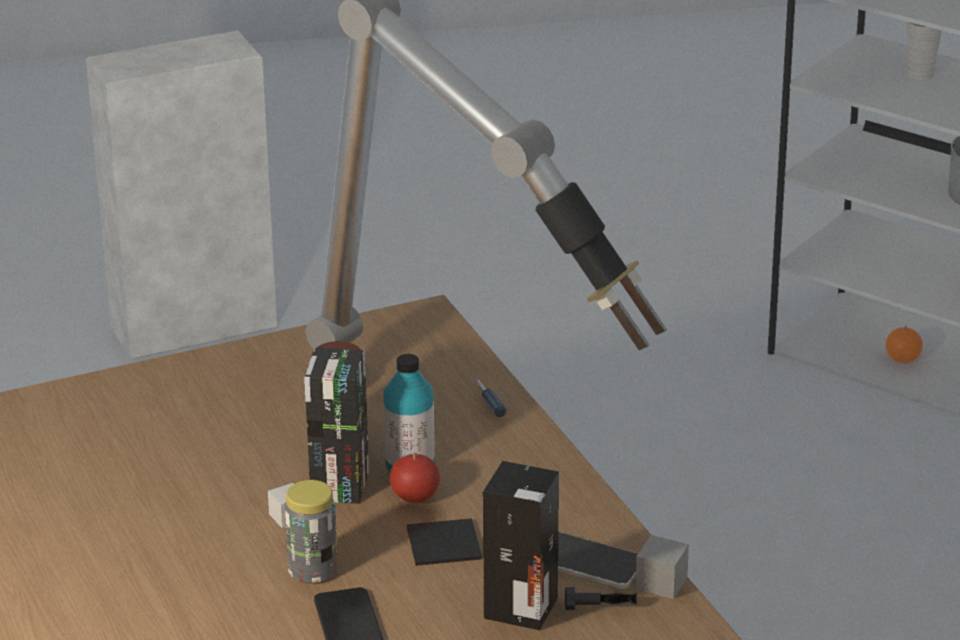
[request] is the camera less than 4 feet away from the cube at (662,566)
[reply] no
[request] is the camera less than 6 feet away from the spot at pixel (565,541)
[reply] no
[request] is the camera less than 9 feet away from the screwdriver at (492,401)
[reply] no
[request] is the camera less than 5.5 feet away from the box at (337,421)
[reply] no
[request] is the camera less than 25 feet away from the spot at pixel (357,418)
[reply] yes
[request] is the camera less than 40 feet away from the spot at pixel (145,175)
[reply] yes
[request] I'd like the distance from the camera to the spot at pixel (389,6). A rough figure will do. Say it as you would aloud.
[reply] eleven feet
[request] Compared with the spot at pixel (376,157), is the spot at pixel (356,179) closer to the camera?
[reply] yes
